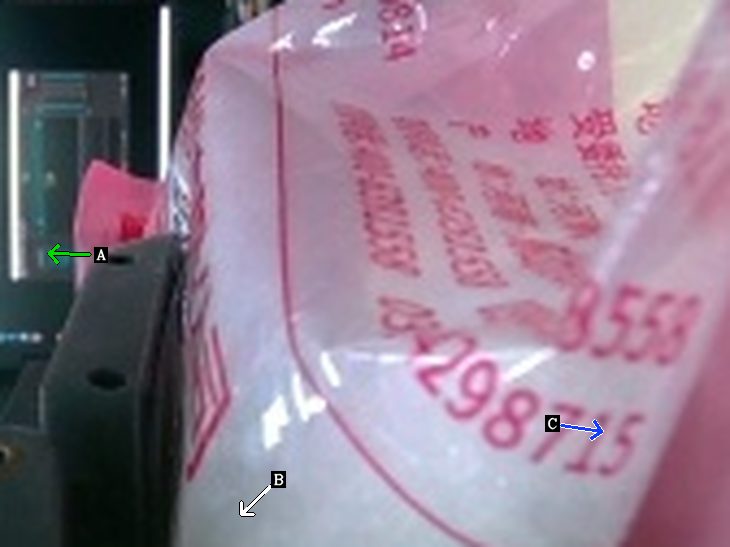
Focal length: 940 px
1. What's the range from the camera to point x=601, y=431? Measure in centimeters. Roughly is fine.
about 6 cm
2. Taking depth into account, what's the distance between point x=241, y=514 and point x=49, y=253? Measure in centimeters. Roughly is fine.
about 191 cm
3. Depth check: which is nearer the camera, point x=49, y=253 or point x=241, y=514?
point x=241, y=514
